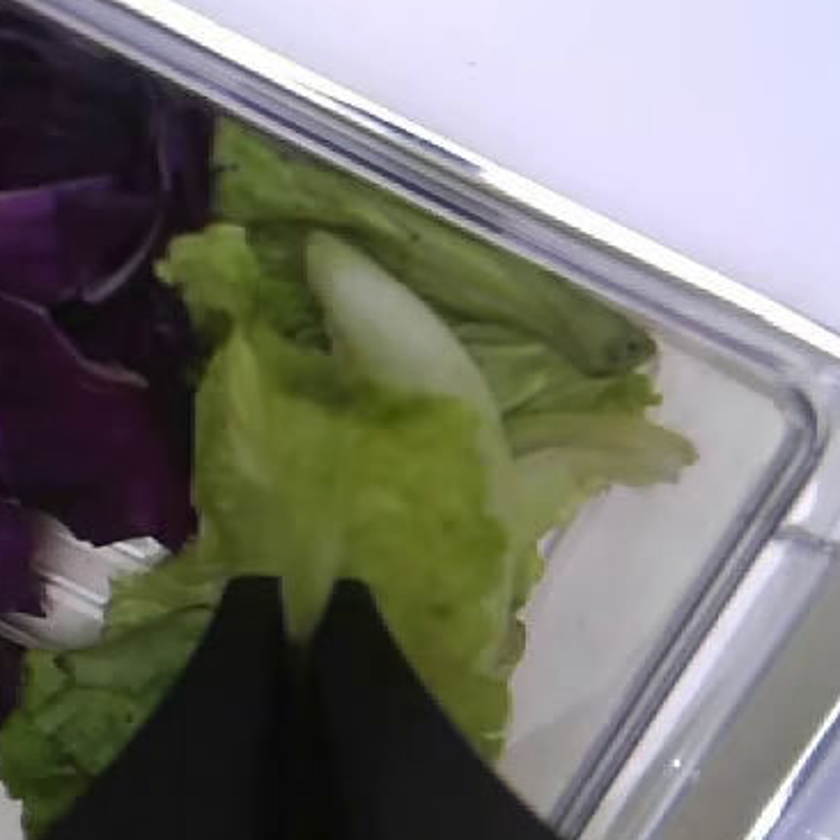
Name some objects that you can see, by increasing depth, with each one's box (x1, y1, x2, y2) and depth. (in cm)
1. green lettuce leaf: [216, 122, 654, 376]; 16.1 cm
2. green lettuce leaf: [452, 319, 659, 420]; 16.5 cm

